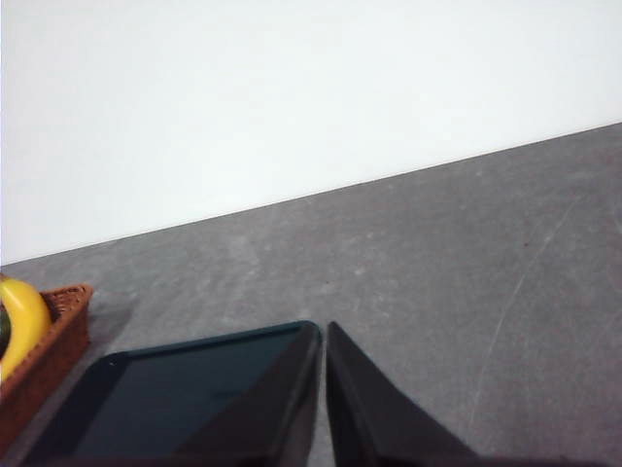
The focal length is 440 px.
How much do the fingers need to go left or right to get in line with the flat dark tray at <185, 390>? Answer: Something like 12.7 cm to the left.
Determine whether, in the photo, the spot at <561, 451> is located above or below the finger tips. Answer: In the photo, the spot at <561, 451> is below the finger tips.
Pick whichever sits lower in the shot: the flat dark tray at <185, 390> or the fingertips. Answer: In the shot, the flat dark tray at <185, 390> appears lower than the fingertips.
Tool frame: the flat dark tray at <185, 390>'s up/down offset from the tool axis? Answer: 21.9 cm down in the tool frame.
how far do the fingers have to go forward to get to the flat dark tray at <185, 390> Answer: Around 23.1 cm to go.
